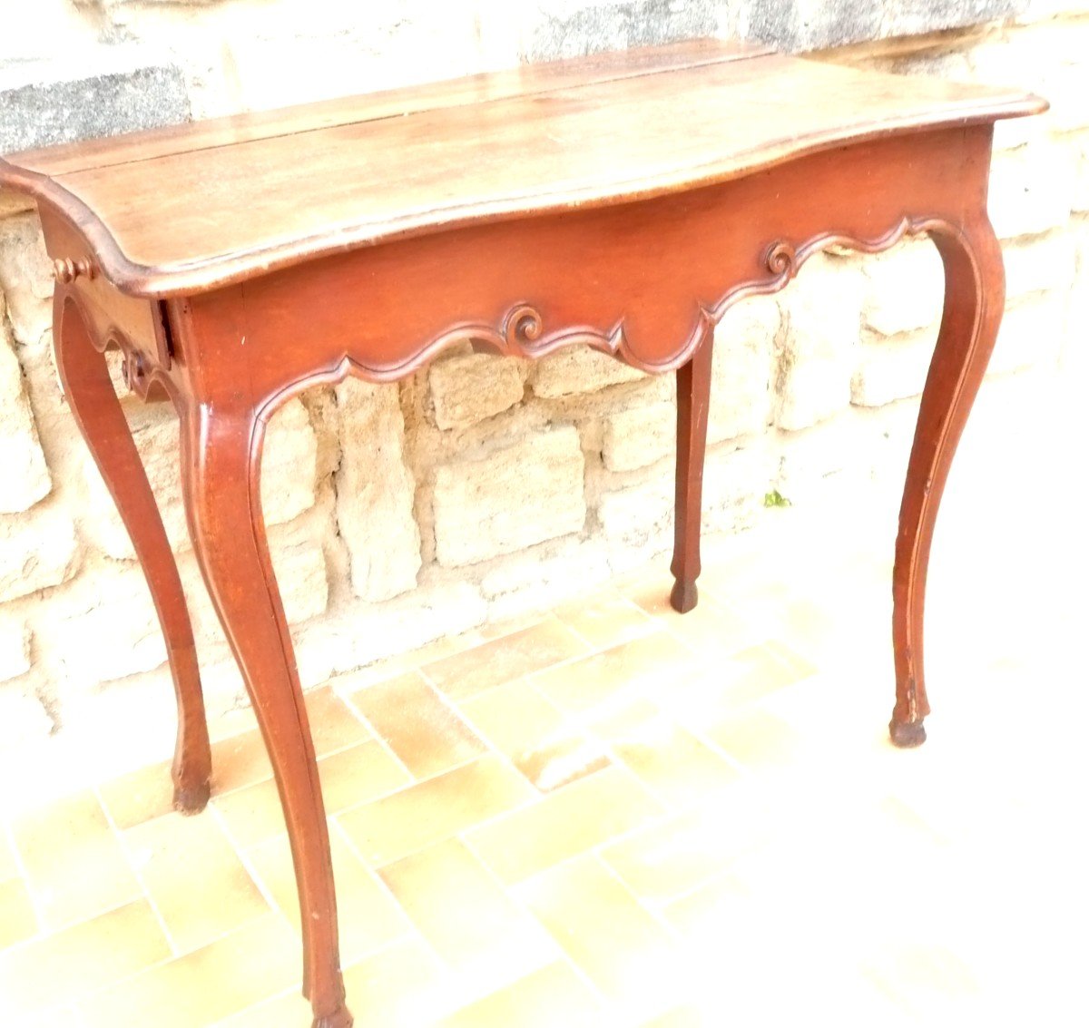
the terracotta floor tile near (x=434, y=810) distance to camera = 1.9 metres
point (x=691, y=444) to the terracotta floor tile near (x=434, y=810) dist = 0.5 metres
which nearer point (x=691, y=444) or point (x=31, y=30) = point (x=31, y=30)
